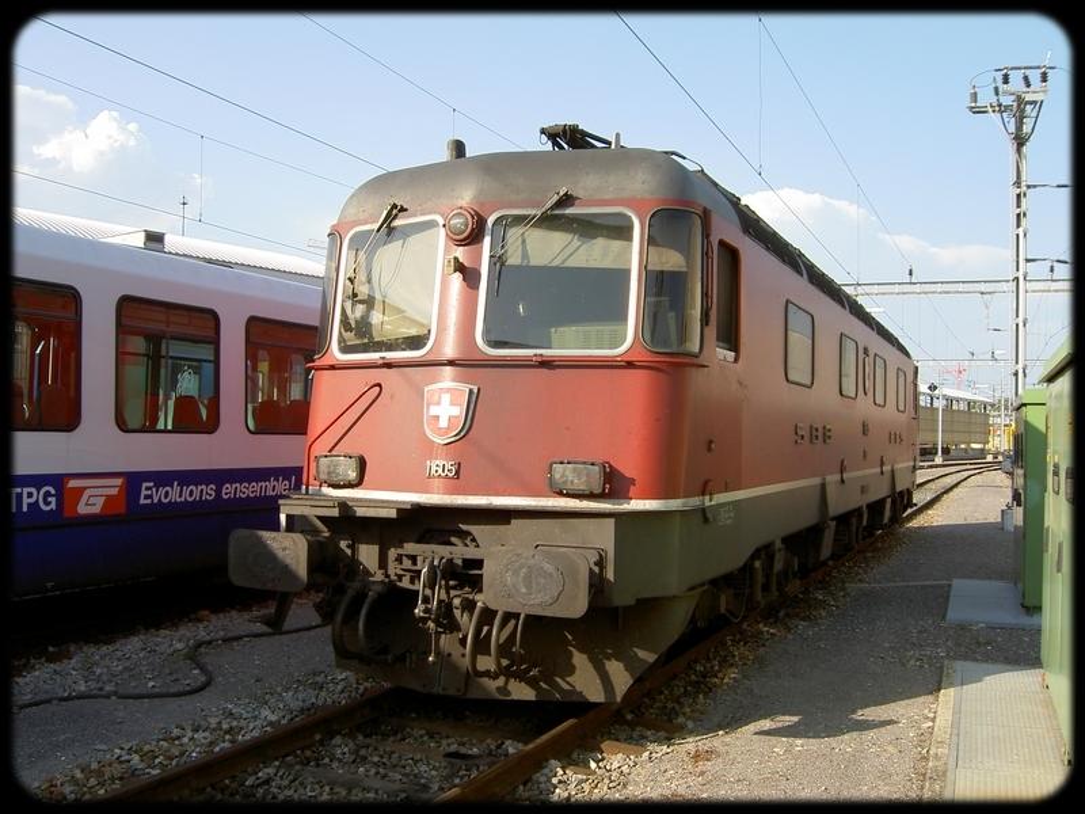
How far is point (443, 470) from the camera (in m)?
6.486
